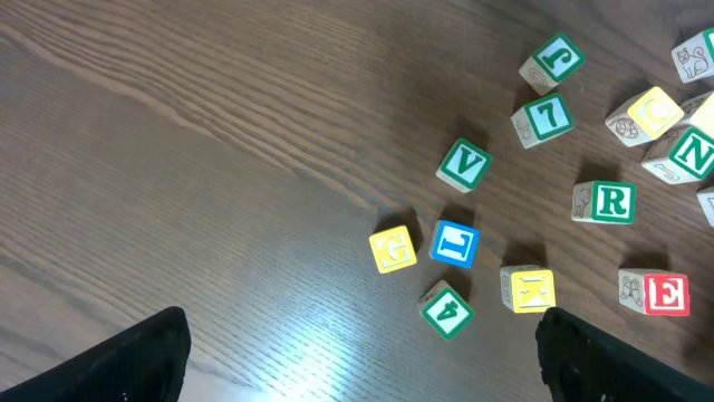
### Is the end effector positioned to the left of the blue block at (454, 239)? Yes or no?
yes

### Which way do we move the yellow block at (391, 241) to line it up with the gripper, right or left in the photo?
left

